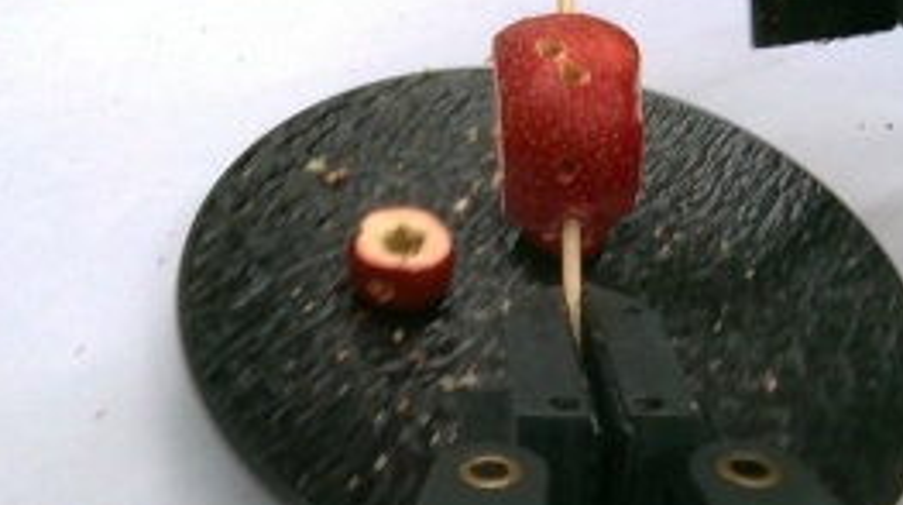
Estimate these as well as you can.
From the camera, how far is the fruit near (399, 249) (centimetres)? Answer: Somewhere near 21.1 centimeters.
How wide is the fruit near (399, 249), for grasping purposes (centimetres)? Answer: About 2.7 centimeters, judging by the image.
